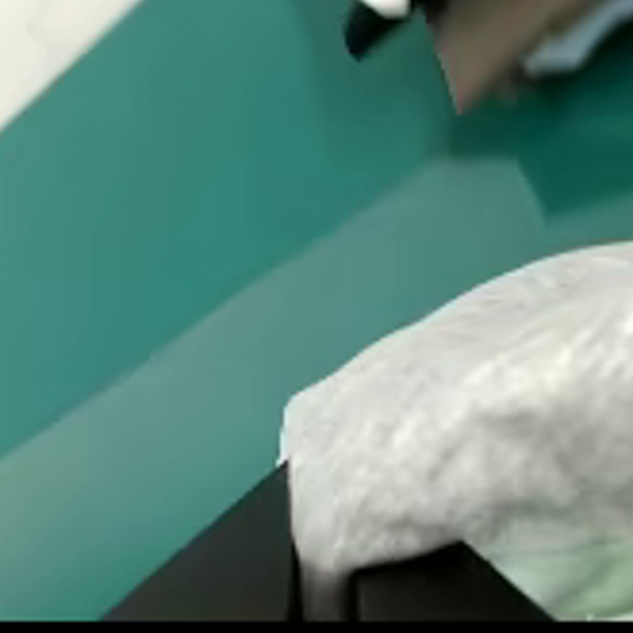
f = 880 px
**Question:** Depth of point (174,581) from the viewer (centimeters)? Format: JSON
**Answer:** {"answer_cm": 11.1}

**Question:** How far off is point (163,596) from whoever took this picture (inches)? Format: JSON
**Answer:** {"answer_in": 4.2}

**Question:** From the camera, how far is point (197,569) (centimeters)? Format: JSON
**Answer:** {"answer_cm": 11.5}

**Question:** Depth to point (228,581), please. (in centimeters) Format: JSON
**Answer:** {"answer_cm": 11.1}

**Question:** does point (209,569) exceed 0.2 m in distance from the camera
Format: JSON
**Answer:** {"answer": false}

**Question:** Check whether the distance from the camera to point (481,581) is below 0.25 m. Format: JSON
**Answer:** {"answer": true}

